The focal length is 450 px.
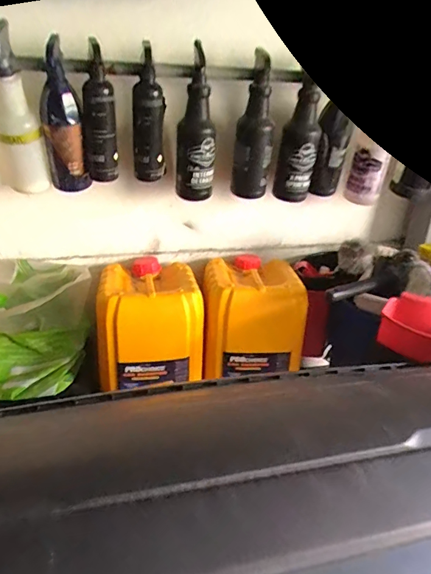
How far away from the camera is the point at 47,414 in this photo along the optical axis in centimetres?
60.2

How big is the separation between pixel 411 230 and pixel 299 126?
0.514 m

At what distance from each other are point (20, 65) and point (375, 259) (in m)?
0.860

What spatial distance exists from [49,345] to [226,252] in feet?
1.625

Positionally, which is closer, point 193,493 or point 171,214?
point 193,493

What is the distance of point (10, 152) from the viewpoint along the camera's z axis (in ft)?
2.811

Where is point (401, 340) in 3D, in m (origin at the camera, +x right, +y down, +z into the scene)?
(0.372, 0.106, 0.891)

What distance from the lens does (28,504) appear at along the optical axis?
1.217ft

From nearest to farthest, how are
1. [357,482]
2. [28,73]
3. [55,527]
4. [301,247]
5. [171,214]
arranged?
[55,527]
[357,482]
[28,73]
[171,214]
[301,247]

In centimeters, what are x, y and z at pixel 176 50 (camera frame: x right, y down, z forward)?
(-7.9, -48.3, 90.9)

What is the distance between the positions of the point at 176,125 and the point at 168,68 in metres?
0.115

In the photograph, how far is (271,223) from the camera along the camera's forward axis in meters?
1.231

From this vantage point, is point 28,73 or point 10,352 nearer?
point 28,73

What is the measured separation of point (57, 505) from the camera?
37.3cm

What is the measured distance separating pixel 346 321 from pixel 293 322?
0.999 ft

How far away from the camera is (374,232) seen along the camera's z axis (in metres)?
1.266

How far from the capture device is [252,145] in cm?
94.1

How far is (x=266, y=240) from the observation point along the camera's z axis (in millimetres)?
1266

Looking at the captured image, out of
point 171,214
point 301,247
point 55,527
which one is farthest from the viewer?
point 301,247

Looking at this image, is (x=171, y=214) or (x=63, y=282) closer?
(x=63, y=282)

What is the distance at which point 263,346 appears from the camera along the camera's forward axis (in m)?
1.021

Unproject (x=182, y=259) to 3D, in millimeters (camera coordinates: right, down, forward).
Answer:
(-86, -72, 1160)

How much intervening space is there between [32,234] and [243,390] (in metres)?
0.668
